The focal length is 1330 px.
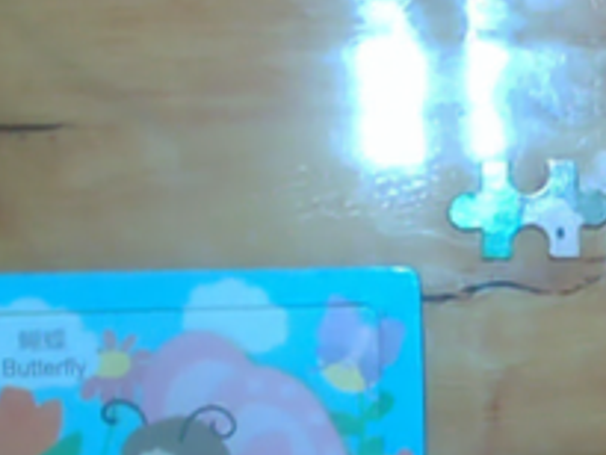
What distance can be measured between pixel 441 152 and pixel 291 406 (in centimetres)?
9.3

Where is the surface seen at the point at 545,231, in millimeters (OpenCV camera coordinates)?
(76, 1, 416)

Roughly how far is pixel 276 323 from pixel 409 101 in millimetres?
81

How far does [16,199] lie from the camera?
44.1cm

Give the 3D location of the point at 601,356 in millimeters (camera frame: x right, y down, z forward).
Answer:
(93, 40, 413)

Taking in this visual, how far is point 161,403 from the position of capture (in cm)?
43.0

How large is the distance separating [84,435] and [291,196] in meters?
0.098

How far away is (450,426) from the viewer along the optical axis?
1.375ft

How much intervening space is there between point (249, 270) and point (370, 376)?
0.051 m

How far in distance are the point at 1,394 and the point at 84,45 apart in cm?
11.2

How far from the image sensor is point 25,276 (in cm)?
43.8

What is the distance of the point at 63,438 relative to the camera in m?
0.434

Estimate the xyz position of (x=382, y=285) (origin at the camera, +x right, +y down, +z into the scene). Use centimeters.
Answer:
(2.5, 1.8, 42.2)

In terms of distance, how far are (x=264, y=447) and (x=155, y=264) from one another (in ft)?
0.220

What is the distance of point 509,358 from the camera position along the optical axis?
417mm

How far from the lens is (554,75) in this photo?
41.9 centimetres

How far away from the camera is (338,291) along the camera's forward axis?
1.390 ft

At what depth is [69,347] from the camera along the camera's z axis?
43.5cm
